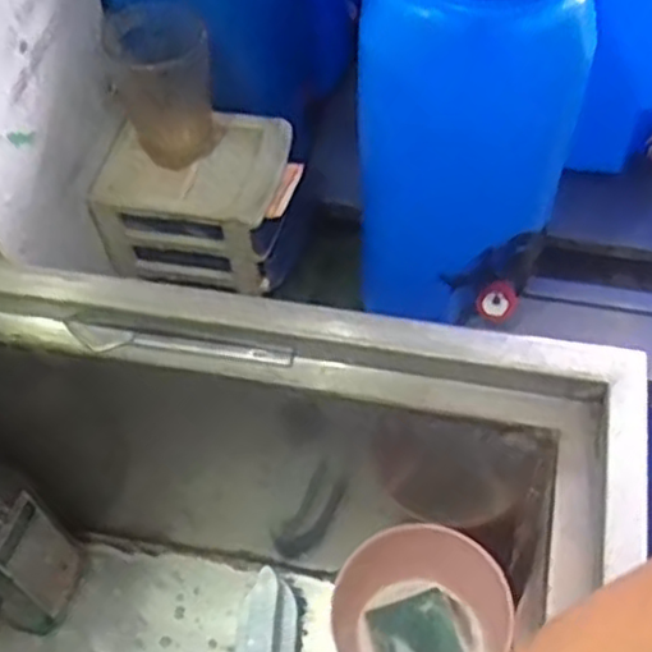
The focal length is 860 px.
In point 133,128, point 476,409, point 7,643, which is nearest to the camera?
point 476,409

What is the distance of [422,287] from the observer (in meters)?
0.81

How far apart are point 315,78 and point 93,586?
600mm

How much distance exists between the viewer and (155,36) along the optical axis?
803mm

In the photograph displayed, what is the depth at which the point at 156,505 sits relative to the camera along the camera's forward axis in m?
0.98

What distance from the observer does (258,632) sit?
0.84 m

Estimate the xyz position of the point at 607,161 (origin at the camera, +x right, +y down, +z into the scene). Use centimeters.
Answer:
(33.4, -19.4, 99.3)

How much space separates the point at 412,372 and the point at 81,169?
38.2cm

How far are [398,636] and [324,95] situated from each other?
1.896 feet

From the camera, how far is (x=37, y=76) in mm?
690

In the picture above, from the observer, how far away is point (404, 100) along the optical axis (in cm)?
62.6

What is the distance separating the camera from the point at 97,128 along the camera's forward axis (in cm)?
80.2

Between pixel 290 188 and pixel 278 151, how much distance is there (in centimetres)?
5.5

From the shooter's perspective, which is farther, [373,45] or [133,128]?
[133,128]

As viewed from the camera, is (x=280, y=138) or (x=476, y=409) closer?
(x=476, y=409)

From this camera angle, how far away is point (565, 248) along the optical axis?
3.284 feet

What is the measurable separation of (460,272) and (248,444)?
45.6 cm

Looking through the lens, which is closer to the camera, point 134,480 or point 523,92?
point 523,92

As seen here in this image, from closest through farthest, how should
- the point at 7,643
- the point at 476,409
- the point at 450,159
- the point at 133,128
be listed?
1. the point at 476,409
2. the point at 450,159
3. the point at 133,128
4. the point at 7,643

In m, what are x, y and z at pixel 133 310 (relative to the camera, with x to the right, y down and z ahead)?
(-0.137, -0.012, 0.625)

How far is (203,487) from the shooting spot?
1.00 meters

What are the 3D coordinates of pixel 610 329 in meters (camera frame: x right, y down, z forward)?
(0.307, 0.003, 0.907)

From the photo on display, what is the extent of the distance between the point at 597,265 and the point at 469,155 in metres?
0.42
